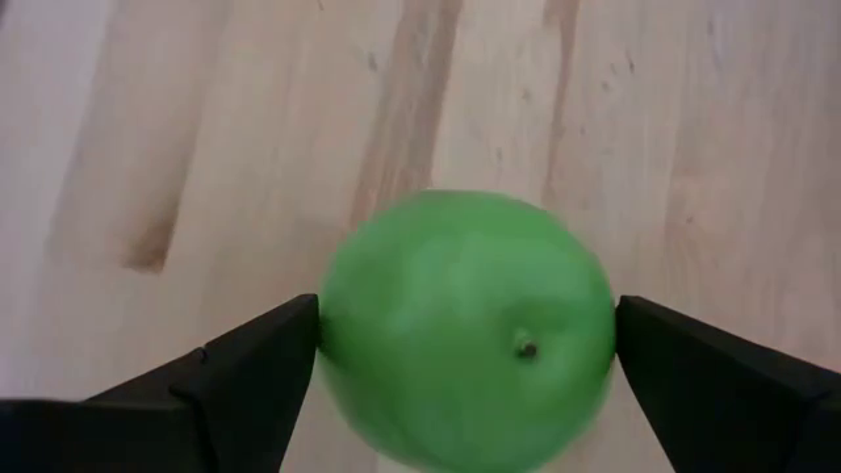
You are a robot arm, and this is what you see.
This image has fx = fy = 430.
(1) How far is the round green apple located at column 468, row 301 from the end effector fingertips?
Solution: about 2.3cm
